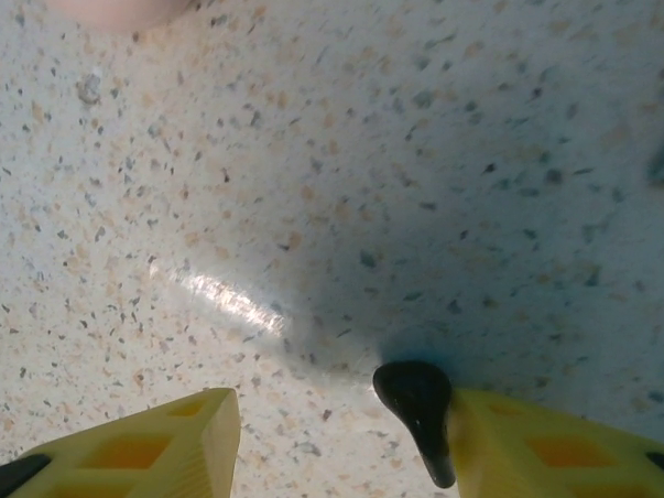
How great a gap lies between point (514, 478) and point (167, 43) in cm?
10.9

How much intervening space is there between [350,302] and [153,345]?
0.196ft

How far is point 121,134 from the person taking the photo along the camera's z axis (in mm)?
108

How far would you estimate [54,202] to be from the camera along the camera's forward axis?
0.12m

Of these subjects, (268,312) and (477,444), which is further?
(268,312)

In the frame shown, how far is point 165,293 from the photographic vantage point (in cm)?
11.5

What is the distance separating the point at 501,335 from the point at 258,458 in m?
0.07

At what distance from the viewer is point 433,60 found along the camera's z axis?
0.272 ft

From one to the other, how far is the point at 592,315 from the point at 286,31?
85 millimetres

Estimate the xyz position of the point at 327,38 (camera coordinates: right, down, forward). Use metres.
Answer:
(-0.001, -0.043, 0.088)

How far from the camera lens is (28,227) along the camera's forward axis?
0.12 meters

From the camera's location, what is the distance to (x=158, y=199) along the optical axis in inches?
4.30

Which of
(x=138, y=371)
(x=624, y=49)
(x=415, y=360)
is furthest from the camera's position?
(x=138, y=371)

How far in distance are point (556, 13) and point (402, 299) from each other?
0.202ft

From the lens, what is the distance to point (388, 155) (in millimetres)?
90

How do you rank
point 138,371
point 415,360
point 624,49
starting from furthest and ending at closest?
point 138,371
point 415,360
point 624,49

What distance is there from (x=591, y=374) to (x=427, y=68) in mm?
70

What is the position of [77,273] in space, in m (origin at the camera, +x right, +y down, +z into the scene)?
(-0.073, 0.007, 0.123)

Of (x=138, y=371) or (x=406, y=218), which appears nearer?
(x=406, y=218)

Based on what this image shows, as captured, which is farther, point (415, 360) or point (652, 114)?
point (415, 360)

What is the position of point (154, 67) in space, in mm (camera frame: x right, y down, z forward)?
(-42, -43, 101)

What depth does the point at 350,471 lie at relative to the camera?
11.0cm

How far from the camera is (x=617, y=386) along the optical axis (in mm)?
86
